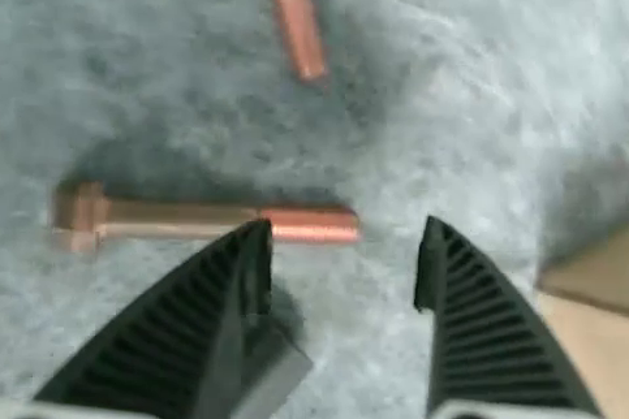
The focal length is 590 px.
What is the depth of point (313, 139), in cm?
15.4
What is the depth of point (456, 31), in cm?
16.9
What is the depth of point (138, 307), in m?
0.10
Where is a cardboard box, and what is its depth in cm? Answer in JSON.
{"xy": [625, 306], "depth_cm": 15.0}
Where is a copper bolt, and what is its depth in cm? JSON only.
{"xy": [87, 217], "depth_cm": 13.3}
